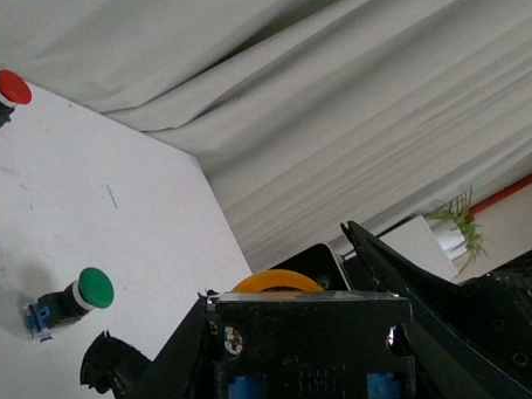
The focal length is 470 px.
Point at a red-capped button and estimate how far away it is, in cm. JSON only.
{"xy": [11, 83], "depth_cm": 44.5}
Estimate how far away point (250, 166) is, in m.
1.111
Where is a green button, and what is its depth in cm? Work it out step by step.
Location: (96, 288)
Endpoints: (96, 268), (96, 307)
Apparent size = 307 - 268 = 39 px
True size: about 3.4 cm
Depth = focal length * true size / apparent size = 470 * 3.4 / 39 = 41.0 cm
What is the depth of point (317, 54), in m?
0.788
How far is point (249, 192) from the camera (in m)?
1.179
